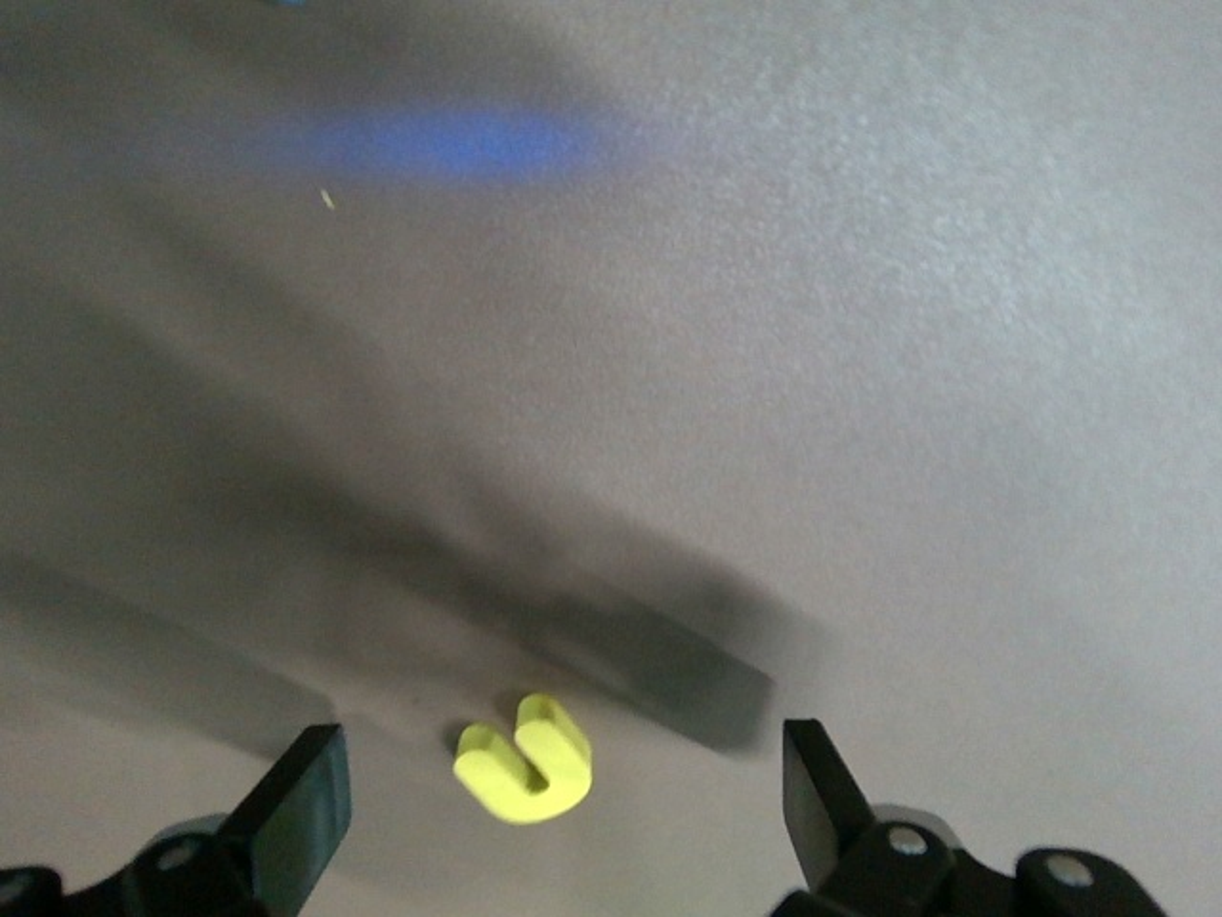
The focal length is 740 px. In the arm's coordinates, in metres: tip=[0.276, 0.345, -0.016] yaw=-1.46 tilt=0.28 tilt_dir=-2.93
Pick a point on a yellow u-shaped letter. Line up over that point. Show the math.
Yellow u-shaped letter: pixel (526, 759)
Spot straight below the gripper: (566, 730)
Gap right in the image ≈ -0.008 m
Gap up in the image ≈ 0.002 m
Image right, in the arm's axes = (cos(yaw), sin(yaw)) = (cos(-1.46), sin(-1.46)) = (0.111, -0.994)
Image up, in the arm's axes = (-sin(yaw), cos(yaw)) = (0.994, 0.111)
Move = gap right × image right + gap up × image up = -0.008 × (0.111, -0.994) + 0.002 × (0.994, 0.111) = (0.001, 0.008) m
Goal = tip + move = (0.276, 0.345) + (0.001, 0.008) = (0.277, 0.353) m
Length of the move = √(0.001² + 0.008²) = 0.008 m
Already lined up (within 0.02 m)? 0.008 < 0.02, so yes
